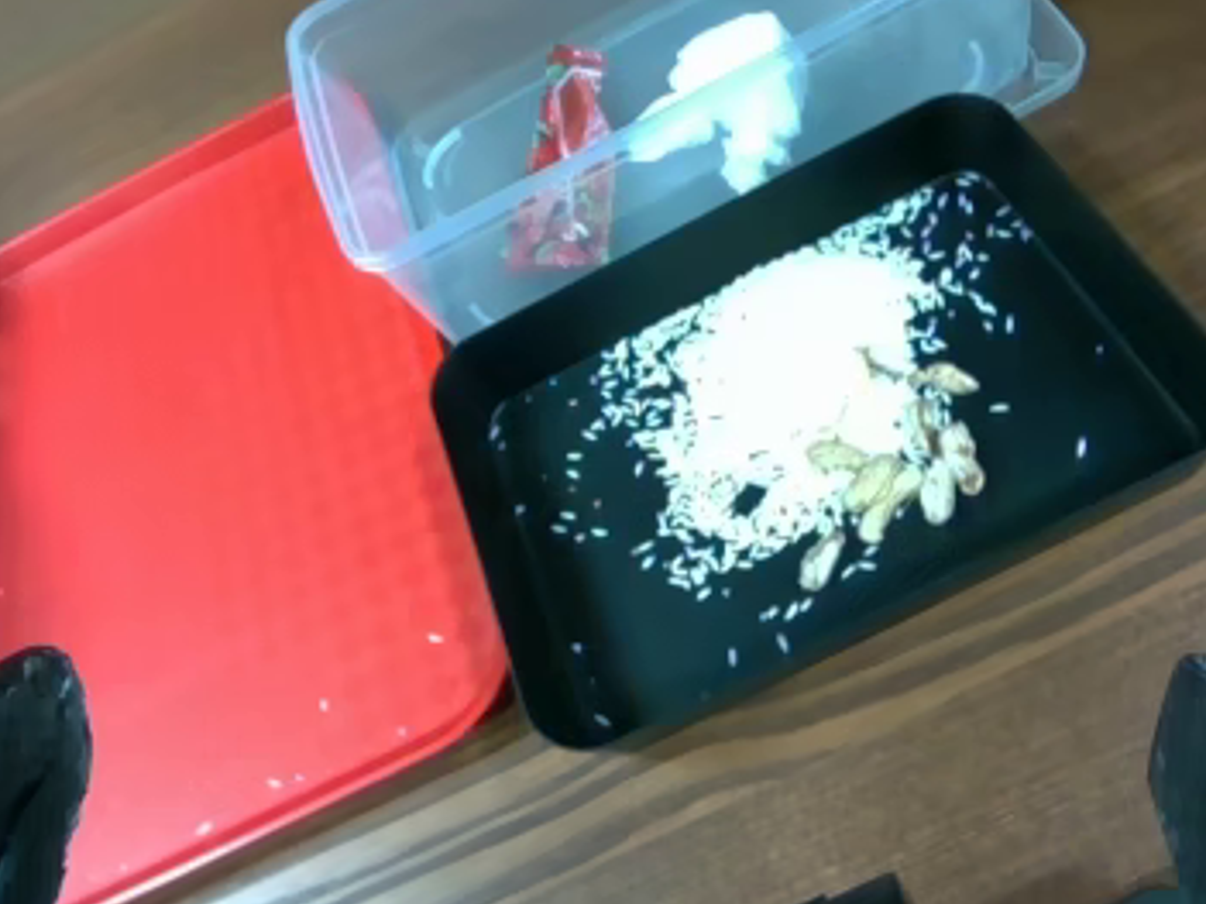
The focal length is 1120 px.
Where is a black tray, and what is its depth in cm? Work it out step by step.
Position in the image: (1097, 366)
Edges: (485, 575), (1133, 250)
Size in the image = √((1133 - 485)² + (575 - 250)²) = 725 px
Real size ≈ 27.1 cm
Depth = focal length · real size / size in the image = 1120 · 27.1 / 725 = 41.9 cm
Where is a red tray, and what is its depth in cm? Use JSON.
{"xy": [183, 520], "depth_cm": 52.6}
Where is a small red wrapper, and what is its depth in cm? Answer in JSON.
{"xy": [565, 218], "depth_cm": 45.4}
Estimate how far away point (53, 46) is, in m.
0.793
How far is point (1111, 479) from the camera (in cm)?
39.8
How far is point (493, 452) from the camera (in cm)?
48.6
